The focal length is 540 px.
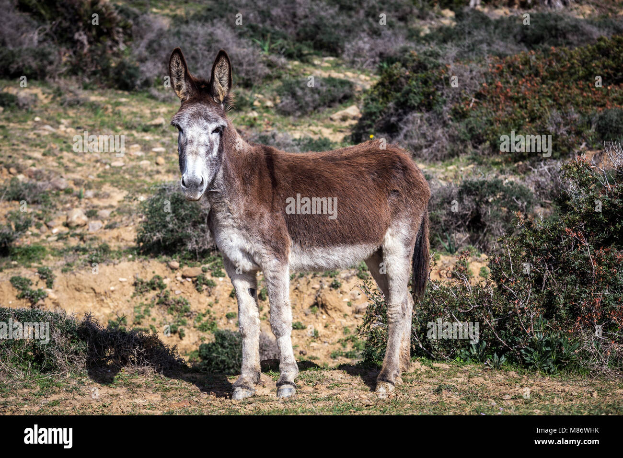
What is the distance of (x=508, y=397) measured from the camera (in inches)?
205

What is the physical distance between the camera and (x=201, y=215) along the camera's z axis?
10000mm

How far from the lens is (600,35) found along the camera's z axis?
15.7 metres

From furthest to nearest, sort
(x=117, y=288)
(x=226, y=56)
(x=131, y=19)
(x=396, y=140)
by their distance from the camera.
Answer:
1. (x=131, y=19)
2. (x=396, y=140)
3. (x=117, y=288)
4. (x=226, y=56)

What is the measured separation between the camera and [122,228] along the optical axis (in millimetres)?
10398

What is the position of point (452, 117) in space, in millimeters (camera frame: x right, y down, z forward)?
(3346, -2650, 12758)

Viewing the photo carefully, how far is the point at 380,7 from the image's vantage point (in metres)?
20.1

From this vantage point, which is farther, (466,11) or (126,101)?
(466,11)

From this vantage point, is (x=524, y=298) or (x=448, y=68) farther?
(x=448, y=68)

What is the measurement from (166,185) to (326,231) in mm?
5792

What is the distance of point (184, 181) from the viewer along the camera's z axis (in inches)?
183

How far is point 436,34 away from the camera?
1769 cm

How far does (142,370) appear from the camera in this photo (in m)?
6.23

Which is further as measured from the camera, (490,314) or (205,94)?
(490,314)

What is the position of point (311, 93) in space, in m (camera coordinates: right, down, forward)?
(-0.01, -3.77, 14.90)

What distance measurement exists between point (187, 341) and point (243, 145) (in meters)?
4.08

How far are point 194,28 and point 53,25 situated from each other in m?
4.23

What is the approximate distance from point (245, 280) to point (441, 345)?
2637 mm

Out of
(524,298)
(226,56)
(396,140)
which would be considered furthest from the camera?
(396,140)

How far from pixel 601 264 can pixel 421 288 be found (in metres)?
2.11

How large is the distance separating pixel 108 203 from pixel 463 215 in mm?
7070

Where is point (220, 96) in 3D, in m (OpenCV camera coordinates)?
(-0.91, -1.33, 5.36)

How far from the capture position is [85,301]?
8.73 metres
